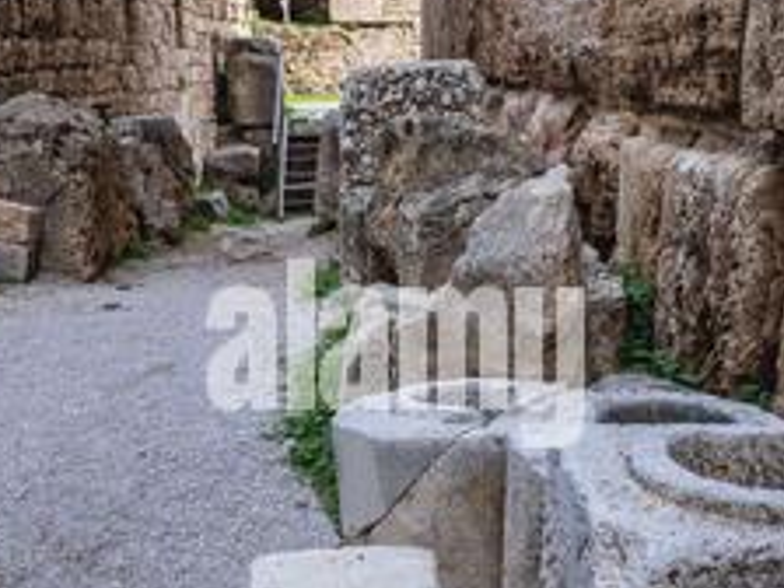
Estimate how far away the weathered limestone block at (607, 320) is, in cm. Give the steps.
Opposite edges: (591, 247), (597, 381)
True size ≈ 38.2 cm
Size in the image = √((597 − 591)² + (381 − 247)²) = 134 px
Focal length ≈ 1100 px
Distance from the camera = focal length × true size / size in the image = 1100 × 38.2 / 134 = 313.6 cm
